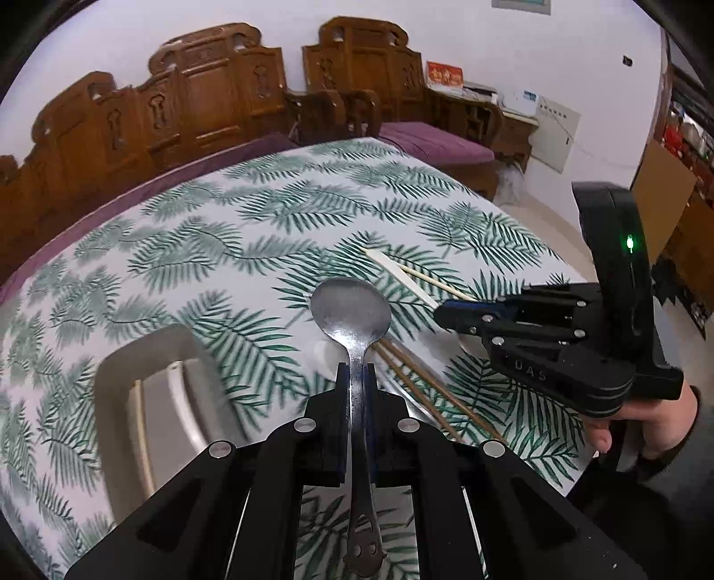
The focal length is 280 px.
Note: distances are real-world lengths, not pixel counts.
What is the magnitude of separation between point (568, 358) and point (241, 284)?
31.5 centimetres

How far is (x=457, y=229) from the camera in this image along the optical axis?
0.385 metres

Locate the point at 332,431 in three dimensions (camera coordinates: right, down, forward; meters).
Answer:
(-0.008, 0.040, 0.079)

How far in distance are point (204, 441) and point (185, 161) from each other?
1209mm

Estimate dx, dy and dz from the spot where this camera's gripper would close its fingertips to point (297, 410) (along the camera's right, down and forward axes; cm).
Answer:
(-4.8, 5.3, 8.1)

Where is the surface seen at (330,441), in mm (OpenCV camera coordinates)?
(-8, 41, 75)

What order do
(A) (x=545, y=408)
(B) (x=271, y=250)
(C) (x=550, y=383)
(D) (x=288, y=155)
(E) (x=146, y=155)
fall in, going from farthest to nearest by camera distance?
(E) (x=146, y=155) → (D) (x=288, y=155) → (B) (x=271, y=250) → (A) (x=545, y=408) → (C) (x=550, y=383)

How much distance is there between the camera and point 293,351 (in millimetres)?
248

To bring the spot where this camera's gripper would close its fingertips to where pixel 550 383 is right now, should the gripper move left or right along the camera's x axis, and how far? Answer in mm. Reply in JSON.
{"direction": "right", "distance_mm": 100}

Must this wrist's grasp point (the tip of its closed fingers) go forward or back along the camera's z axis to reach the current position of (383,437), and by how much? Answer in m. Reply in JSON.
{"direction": "back", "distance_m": 0.053}

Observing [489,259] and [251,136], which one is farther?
[251,136]

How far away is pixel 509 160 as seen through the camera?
1345 millimetres

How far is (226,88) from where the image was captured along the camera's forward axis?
32.46 inches

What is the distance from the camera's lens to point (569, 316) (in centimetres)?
15.0

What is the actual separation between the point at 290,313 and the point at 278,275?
6.0 centimetres

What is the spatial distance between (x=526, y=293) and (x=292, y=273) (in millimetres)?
245

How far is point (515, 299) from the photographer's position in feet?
0.579

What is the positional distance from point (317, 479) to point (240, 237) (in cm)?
36.4

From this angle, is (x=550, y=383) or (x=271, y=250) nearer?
(x=550, y=383)

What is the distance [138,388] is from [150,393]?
1.8 cm

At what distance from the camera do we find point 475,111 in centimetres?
100.3

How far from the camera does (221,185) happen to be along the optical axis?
0.482 metres

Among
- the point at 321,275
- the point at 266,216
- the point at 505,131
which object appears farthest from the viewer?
the point at 505,131

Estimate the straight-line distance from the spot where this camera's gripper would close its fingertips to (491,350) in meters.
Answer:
0.078

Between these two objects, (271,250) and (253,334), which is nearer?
(253,334)

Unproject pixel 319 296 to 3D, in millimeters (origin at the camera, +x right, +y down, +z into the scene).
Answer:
(-21, -4, 154)

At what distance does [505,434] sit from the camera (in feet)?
0.639
